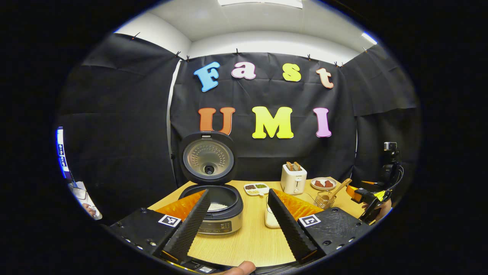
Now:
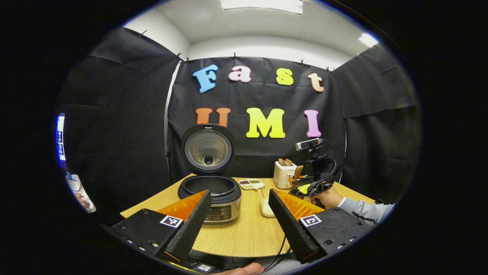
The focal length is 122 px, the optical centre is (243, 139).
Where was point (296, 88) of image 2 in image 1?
[304, 85]
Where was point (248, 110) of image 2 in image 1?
[253, 109]
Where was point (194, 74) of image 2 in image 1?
[195, 72]
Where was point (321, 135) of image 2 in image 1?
[331, 135]
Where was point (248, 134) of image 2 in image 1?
[254, 135]
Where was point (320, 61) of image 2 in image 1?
[327, 56]
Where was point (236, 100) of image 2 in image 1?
[241, 99]
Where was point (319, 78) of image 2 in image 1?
[328, 74]
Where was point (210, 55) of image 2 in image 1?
[211, 53]
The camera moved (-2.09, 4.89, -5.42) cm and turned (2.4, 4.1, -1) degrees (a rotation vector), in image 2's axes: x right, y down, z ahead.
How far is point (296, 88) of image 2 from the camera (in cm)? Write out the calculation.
Same point in image 1: (304, 85)
Lens distortion: too large to triangulate
Depth ~ 99.4 cm
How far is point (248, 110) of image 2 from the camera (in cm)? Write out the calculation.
Same point in image 1: (253, 109)
Lens distortion: small
Without the rotation = (253, 109) rotated by (-2.4, -4.1, 1) degrees = (245, 115)
Shift in y = 115 - 110 = 5 px, too small to triangulate
Depth ~ 102.0 cm
